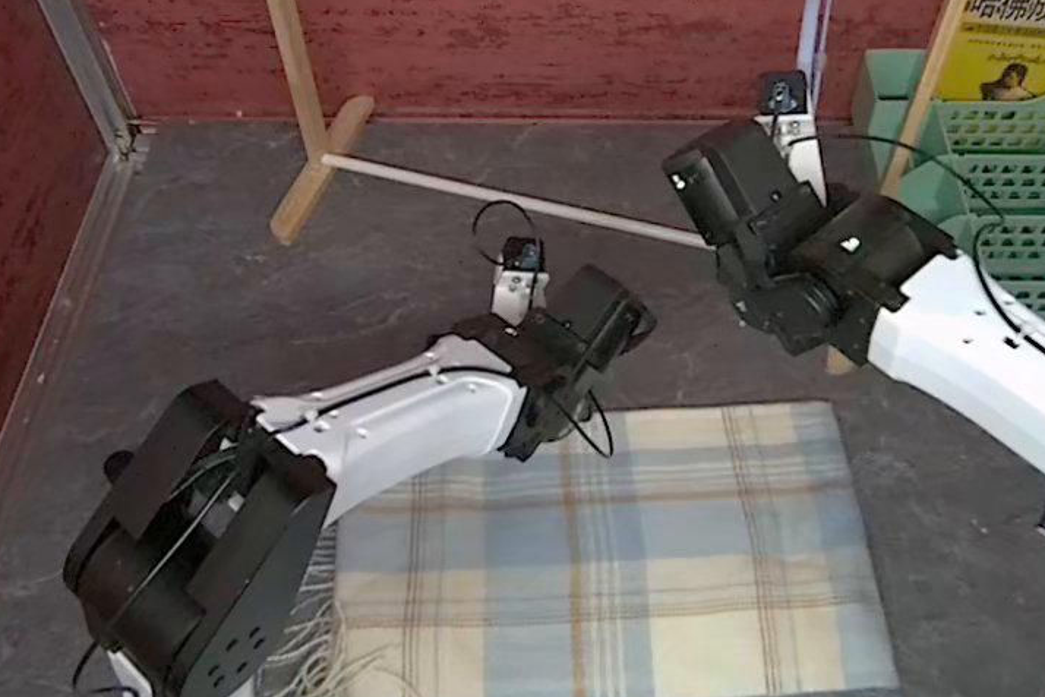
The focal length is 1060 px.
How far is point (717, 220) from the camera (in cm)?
62.7
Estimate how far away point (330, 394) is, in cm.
56.1
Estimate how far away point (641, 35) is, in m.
1.170
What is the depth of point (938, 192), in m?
1.124
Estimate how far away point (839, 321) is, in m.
0.571
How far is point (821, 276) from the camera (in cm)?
56.3
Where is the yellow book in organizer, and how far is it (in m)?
(1010, 44), 1.113 m
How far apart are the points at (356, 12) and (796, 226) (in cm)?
69.0
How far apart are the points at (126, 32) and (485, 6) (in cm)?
40.3
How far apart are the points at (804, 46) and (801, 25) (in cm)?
2.1
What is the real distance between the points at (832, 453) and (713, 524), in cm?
13.5
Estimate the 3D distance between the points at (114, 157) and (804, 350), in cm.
95.0
